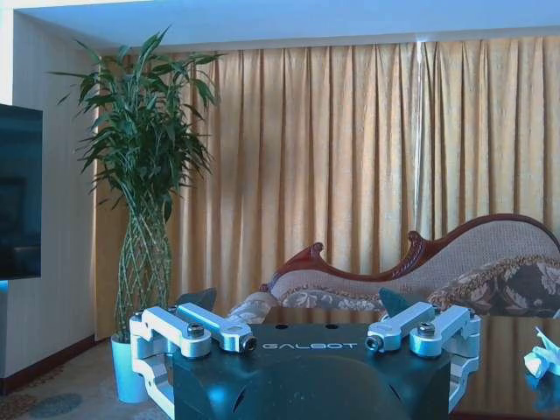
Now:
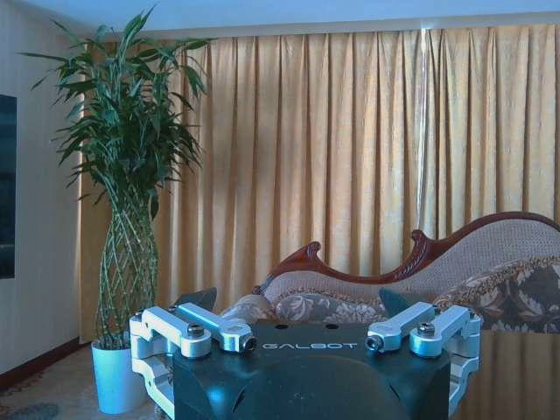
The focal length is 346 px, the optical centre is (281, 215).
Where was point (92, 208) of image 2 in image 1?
[107, 213]
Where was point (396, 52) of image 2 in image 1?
[394, 64]
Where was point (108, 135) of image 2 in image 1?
[126, 144]
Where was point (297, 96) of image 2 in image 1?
[300, 105]
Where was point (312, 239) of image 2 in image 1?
[315, 240]
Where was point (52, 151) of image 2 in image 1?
[74, 160]
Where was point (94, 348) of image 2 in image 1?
[113, 342]
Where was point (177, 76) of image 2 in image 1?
[187, 88]
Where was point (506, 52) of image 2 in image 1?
[497, 62]
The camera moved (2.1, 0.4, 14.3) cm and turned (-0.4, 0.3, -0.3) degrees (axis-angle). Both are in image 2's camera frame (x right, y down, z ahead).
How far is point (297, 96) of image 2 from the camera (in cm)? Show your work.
In image 1: (300, 105)
Lens distortion: small
With the camera's turn undone = (300, 105) rotated by (0.4, -0.3, 0.3) degrees = (299, 102)
Shift in y = 102 - 96 = 6 px, too small to triangulate
Depth by eye ~ 247.1 cm
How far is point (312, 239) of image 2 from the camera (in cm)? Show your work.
In image 1: (315, 240)
Lens distortion: small
With the camera's turn undone = (315, 240) rotated by (0.4, -0.3, 0.3) degrees = (313, 238)
Shift in x = 313 - 312 = 1 px, too small to triangulate
Depth by eye ~ 245.4 cm
